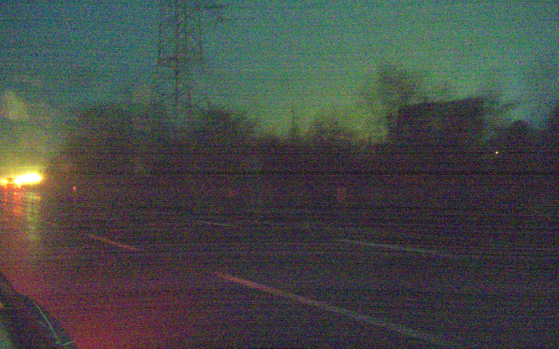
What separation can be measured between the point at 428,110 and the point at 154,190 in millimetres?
27082

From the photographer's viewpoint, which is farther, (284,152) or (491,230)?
(284,152)

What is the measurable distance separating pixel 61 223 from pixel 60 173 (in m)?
51.9

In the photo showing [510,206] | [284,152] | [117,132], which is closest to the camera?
[510,206]

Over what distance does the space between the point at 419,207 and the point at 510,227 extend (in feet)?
20.5

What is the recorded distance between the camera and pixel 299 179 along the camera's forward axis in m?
22.2

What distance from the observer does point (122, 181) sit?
124ft

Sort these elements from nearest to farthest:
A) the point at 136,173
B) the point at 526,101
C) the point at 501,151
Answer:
the point at 526,101 → the point at 501,151 → the point at 136,173

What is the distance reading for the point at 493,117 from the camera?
647 inches

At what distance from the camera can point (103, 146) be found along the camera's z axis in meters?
40.9

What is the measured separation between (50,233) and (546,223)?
69.7ft

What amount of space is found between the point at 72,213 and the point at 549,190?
23850 millimetres

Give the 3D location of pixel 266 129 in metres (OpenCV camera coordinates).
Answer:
(-0.73, -3.62, 24.83)

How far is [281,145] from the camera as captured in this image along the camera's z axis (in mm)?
23882

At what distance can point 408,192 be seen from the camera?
57.5 feet

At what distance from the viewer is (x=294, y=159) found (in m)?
24.6

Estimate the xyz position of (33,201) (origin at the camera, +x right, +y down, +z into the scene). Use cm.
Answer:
(-2063, 228, 2476)

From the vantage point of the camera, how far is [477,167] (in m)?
17.0

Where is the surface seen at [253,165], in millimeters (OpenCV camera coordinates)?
(-1874, -655, 24873)

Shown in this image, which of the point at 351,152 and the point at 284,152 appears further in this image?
the point at 284,152

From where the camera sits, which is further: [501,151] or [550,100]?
[501,151]

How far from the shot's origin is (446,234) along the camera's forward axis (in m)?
17.4

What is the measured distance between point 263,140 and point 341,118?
695cm
